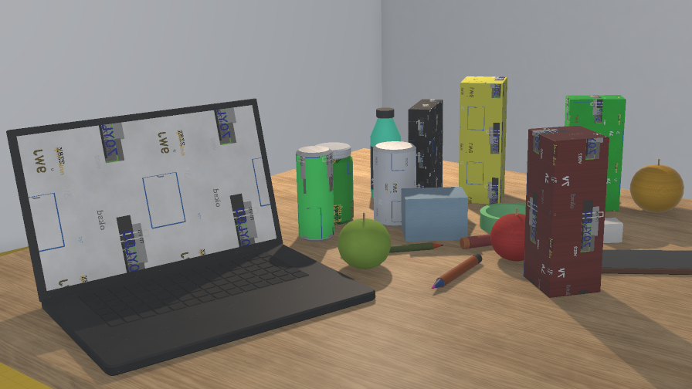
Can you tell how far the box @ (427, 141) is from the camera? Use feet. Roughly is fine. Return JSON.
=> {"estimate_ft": 5}
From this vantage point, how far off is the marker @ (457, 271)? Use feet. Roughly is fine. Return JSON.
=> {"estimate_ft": 4}
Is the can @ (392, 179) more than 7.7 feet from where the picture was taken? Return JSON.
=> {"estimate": false}
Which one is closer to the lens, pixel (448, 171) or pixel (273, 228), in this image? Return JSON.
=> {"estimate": "pixel (273, 228)"}
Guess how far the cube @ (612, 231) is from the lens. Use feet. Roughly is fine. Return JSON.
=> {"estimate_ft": 4}
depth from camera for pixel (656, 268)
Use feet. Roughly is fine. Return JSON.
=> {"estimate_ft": 4}
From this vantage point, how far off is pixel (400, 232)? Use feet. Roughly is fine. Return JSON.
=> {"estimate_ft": 4}
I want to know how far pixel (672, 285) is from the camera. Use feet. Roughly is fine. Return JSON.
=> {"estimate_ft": 4}
